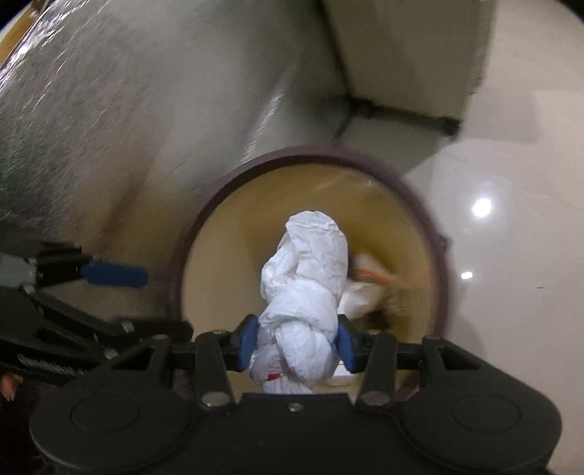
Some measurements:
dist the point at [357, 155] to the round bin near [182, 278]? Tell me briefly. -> Somewhere around 0.199m.
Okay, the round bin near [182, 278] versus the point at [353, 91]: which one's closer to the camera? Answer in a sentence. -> It looks like the round bin near [182, 278] is nearer.
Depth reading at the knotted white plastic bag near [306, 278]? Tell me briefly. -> Depth: 0.138m.
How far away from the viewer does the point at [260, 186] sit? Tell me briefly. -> Somewhere near 0.269m.
